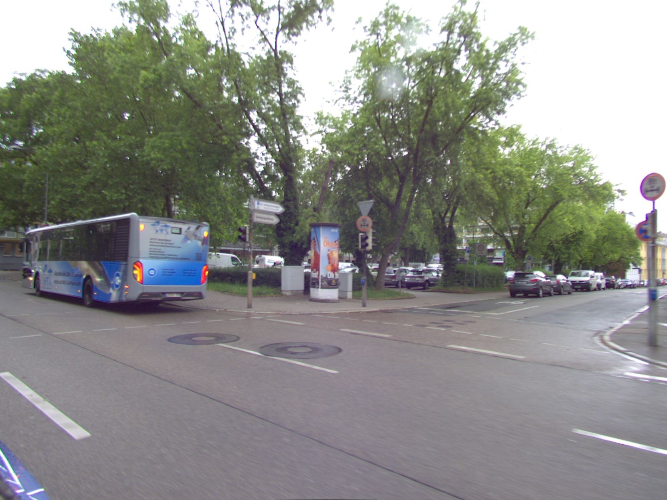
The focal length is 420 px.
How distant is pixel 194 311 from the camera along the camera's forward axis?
44.9 feet

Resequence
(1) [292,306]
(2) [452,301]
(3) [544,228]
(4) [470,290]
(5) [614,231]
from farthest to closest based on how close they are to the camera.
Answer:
(5) [614,231]
(3) [544,228]
(4) [470,290]
(2) [452,301]
(1) [292,306]

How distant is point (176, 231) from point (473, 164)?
826 inches

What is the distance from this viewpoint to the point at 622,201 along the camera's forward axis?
34921mm

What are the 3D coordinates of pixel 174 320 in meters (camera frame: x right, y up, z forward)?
(-4.27, -1.85, 11.16)

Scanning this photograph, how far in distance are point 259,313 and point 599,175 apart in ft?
115

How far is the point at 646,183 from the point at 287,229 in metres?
15.1

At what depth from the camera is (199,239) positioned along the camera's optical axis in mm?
12826

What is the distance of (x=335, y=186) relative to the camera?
83.8 feet

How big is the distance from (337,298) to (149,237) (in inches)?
328

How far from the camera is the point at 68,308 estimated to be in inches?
533

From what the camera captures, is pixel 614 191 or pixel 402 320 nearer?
pixel 402 320

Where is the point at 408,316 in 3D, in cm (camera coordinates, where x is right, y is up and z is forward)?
(249, -215, 1383)

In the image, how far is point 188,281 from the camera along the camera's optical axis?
41.0 ft

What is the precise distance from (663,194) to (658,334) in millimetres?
3656

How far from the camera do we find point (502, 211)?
96.7 ft

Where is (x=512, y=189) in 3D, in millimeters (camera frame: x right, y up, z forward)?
(11439, 3756, 26659)

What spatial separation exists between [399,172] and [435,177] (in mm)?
1960

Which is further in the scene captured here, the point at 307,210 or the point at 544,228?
the point at 544,228

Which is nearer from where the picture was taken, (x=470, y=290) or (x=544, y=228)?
(x=470, y=290)

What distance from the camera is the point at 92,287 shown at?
1367cm

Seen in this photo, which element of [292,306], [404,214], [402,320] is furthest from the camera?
[404,214]

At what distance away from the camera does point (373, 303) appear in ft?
59.6
